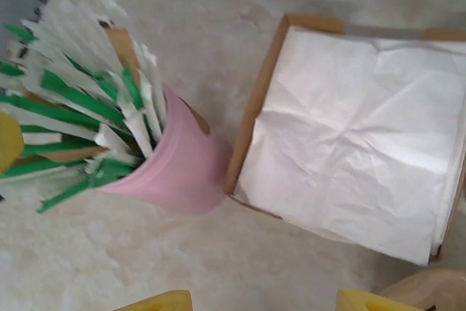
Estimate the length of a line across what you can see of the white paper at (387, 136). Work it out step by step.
True size ~ 19.7 cm
Edges: (265, 101), (461, 158)
Size in the image = sqrt((461 - 265)**2 + (158 - 101)**2) = 204 px
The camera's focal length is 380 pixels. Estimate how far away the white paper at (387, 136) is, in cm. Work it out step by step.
Distance from the camera = focal length * true size / size in the image = 380 * 19.7 / 204 = 36.7 cm
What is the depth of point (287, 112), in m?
0.398
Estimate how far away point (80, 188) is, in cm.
26.1
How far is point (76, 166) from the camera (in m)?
0.285
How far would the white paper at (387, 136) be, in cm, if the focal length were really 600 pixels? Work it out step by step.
Distance from the camera = focal length * true size / size in the image = 600 * 19.7 / 204 = 57.9 cm
